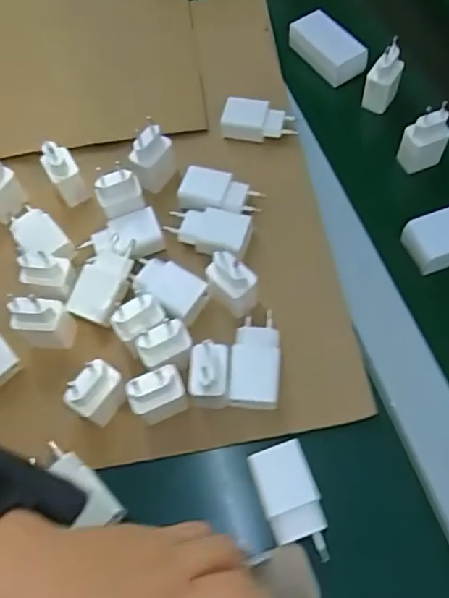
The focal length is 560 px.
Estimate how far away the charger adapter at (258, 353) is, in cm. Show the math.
Edge pixels: (268, 310), (264, 408)
Physical size ≈ 8.1 cm
Size in the image = sqrt((268 - 264)^2 + (408 - 310)^2) = 98 px
Distance = focal length * physical size / size in the image = 560 * 8.1 / 98 = 46.3 cm
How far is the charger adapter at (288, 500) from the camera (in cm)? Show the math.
Edge pixels: (280, 443), (325, 562)
Physical size ≈ 9.3 cm
Size in the image = sqrt((325 - 280)^2 + (562 - 443)^2) = 127 px
Distance = focal length * physical size / size in the image = 560 * 9.3 / 127 = 41.0 cm
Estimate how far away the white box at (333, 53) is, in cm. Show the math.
Edge pixels: (298, 19), (357, 75)
Physical size ≈ 9.5 cm
Size in the image = sqrt((357 - 298)^2 + (75 - 19)^2) = 81 px
Distance = focal length * physical size / size in the image = 560 * 9.5 / 81 = 65.7 cm
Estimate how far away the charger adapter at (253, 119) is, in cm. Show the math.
Edge pixels: (220, 123), (296, 133)
Physical size ≈ 8.1 cm
Size in the image = sqrt((296 - 220)^2 + (133 - 123)^2) = 77 px
Distance = focal length * physical size / size in the image = 560 * 8.1 / 77 = 58.9 cm
